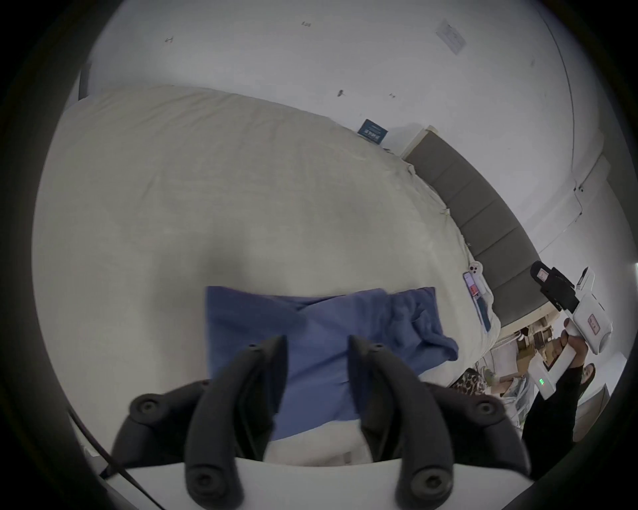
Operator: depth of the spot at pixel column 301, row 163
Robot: About 0.418 m.
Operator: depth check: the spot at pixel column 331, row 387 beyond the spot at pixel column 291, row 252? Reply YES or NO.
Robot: NO.
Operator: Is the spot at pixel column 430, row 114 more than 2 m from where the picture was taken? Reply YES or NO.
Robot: NO.
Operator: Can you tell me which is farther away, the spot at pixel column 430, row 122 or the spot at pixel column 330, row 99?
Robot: The spot at pixel column 430, row 122.
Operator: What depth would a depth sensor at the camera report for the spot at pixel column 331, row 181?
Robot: About 0.436 m.
